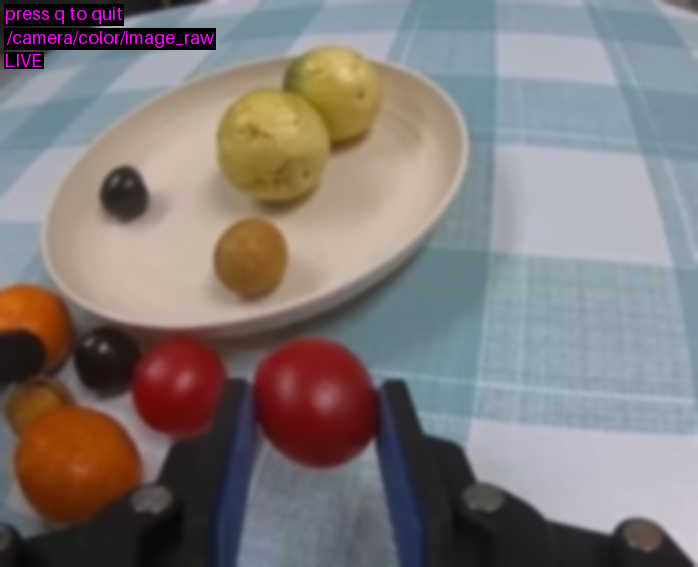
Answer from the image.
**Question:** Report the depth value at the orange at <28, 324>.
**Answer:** 176 millimeters

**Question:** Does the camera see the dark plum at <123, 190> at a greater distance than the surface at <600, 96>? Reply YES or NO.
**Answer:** NO

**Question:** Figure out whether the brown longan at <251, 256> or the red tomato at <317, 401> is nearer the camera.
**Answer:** the red tomato

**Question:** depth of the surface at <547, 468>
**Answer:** 144 millimeters

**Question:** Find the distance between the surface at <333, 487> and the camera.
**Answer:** 151 millimeters

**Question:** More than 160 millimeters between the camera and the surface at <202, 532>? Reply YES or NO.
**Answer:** NO

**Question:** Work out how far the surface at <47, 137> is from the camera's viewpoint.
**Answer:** 347 millimeters

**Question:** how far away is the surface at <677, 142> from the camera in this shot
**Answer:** 235 millimeters

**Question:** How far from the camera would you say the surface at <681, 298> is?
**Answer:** 175 millimeters

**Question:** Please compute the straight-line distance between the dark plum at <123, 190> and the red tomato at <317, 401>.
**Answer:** 172 millimeters

